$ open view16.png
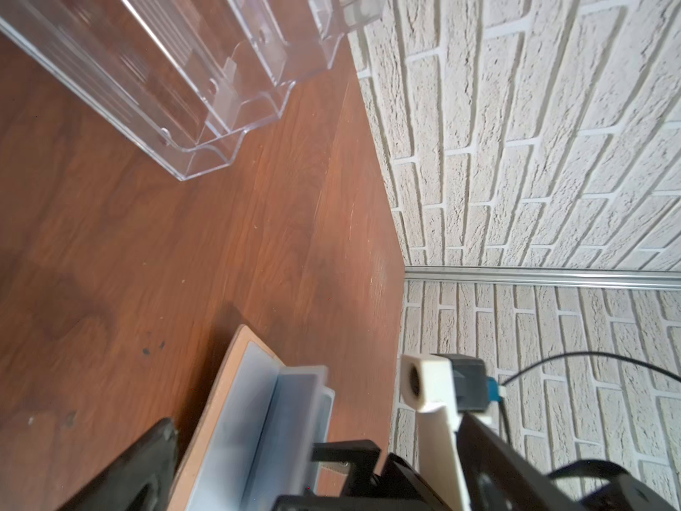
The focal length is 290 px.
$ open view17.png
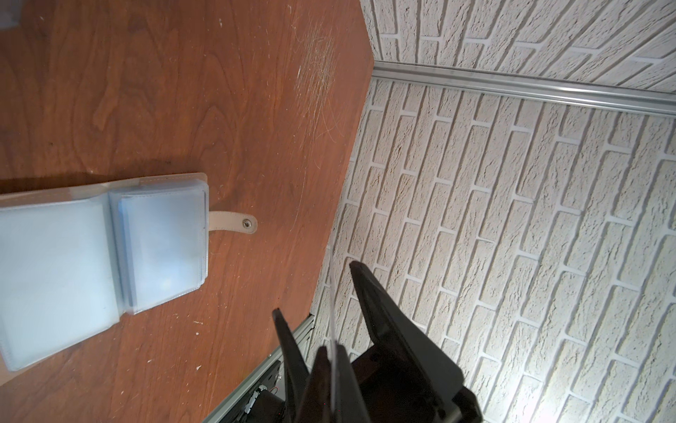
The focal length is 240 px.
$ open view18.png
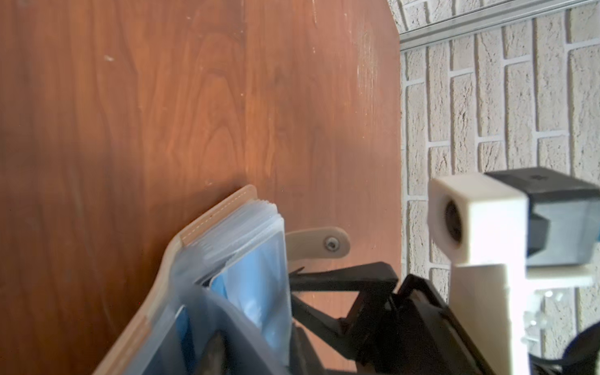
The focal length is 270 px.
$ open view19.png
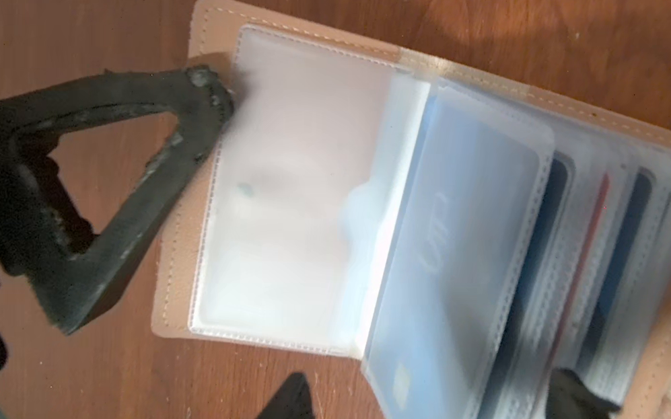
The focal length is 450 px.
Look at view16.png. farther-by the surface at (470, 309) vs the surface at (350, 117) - 42.9 centimetres
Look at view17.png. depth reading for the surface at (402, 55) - 61.1 centimetres
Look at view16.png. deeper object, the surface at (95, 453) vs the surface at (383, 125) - The surface at (383, 125)
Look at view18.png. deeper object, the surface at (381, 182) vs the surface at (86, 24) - The surface at (381, 182)
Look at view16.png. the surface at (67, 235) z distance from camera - 10.3 centimetres
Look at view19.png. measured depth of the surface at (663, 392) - 11.0 centimetres
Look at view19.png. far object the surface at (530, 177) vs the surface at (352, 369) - The surface at (352, 369)
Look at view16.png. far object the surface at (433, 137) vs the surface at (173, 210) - The surface at (433, 137)
